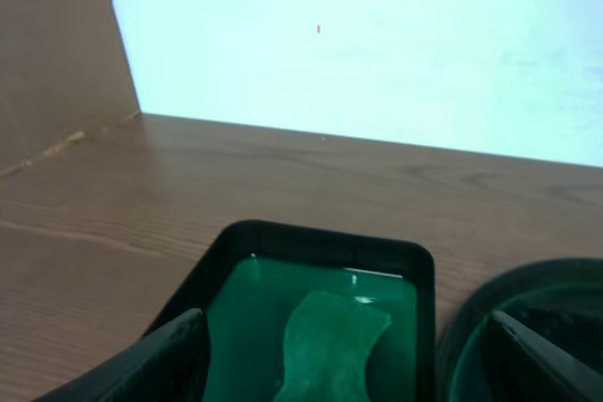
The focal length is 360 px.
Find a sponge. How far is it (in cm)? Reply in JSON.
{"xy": [335, 328], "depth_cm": 25.6}
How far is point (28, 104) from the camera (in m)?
0.489
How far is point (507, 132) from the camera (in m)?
0.567
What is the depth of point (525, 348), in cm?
7.5
